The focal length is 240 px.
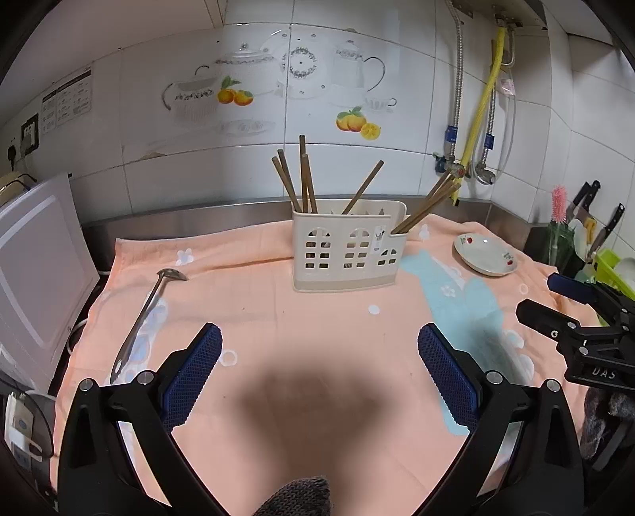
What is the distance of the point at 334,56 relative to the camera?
13.65 inches

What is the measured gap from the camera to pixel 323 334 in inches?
13.24

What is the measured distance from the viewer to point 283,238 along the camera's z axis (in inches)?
18.51

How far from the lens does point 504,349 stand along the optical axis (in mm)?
297

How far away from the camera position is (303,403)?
0.795 ft

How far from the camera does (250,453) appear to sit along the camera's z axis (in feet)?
0.595

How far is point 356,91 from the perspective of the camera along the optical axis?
39.7 centimetres

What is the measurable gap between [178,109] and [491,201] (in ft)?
2.841

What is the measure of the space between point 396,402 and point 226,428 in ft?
0.652

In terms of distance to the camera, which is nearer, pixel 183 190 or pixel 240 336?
pixel 240 336

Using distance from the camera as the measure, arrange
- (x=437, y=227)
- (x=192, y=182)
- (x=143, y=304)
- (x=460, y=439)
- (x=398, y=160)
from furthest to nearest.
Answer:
(x=437, y=227) > (x=398, y=160) > (x=192, y=182) > (x=143, y=304) > (x=460, y=439)

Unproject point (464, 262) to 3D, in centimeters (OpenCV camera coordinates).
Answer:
(35.3, 1.5, 52.5)

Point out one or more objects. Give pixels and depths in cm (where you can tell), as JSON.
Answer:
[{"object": "metal spoon", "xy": [145, 308], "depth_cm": 30.7}, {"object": "white appliance", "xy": [36, 254]}, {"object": "cream plastic utensil holder", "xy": [345, 248], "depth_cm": 37.6}, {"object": "small white dish", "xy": [486, 254], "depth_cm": 54.1}, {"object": "pink brush", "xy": [560, 205]}]

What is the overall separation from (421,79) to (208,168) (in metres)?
0.491

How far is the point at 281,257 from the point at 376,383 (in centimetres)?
30.0

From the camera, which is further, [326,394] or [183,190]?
[183,190]

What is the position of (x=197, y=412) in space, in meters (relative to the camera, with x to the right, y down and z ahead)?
(-0.140, 0.179, 0.210)

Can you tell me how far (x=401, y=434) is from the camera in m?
0.207
